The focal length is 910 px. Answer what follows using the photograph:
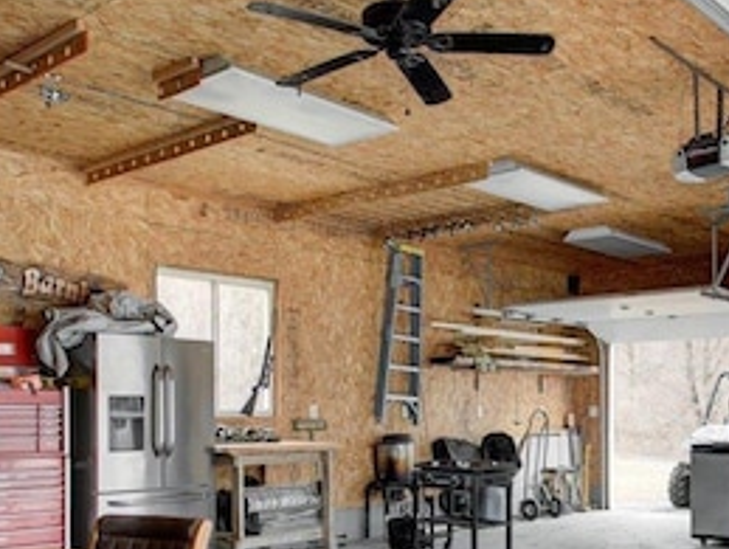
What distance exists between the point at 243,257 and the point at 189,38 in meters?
3.63

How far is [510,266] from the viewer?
10.8 metres

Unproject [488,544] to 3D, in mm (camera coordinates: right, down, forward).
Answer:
(1149, 2508, 8092)

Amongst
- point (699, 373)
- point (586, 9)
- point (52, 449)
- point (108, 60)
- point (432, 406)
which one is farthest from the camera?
point (699, 373)

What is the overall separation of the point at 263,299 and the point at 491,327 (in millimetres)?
2852

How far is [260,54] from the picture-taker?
499 centimetres

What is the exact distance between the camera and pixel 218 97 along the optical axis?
5378 millimetres

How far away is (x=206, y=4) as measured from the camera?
4.48m

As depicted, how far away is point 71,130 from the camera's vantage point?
21.4ft

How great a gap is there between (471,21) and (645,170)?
9.54ft

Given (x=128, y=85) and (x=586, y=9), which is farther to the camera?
(x=128, y=85)

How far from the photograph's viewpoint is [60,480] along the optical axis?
6319 mm

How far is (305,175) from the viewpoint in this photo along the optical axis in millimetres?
7392

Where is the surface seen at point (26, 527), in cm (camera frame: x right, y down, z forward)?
(-218, 168, 611)

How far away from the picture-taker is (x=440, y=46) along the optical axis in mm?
3778

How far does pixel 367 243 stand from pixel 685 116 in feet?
14.1

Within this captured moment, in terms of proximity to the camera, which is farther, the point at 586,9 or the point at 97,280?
the point at 97,280

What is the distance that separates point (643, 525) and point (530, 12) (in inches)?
265

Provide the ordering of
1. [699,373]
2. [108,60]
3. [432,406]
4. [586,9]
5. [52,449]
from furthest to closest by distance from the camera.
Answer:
[699,373], [432,406], [52,449], [108,60], [586,9]

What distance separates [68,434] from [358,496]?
127 inches

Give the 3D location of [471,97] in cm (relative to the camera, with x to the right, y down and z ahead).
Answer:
(65, -100, 544)

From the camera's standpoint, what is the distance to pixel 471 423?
1019 centimetres

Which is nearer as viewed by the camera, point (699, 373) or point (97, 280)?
point (97, 280)
